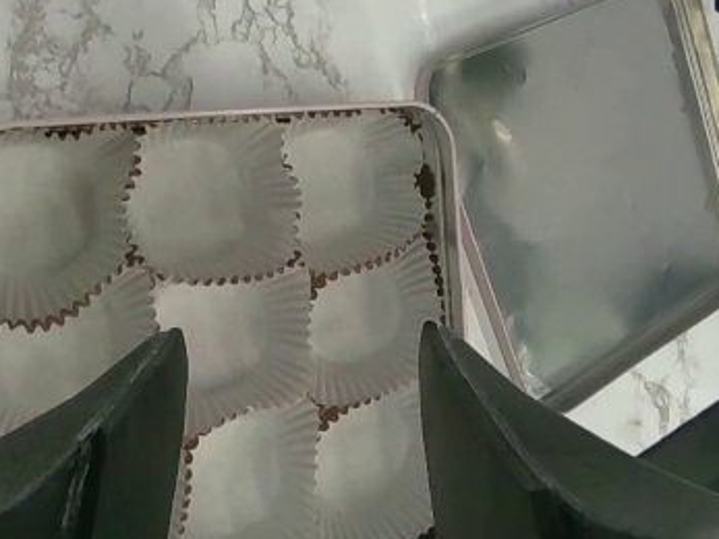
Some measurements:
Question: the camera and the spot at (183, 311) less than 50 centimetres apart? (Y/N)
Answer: Y.

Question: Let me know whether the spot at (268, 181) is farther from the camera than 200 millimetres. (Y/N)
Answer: Y.

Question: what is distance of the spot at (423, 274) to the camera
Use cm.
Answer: About 33.5 centimetres from the camera.

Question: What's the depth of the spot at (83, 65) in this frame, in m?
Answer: Maybe 0.303 metres.

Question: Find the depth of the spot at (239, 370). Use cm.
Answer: The depth is 32.9 centimetres.

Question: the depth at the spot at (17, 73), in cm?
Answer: The camera is 29.2 centimetres from the spot at (17, 73).

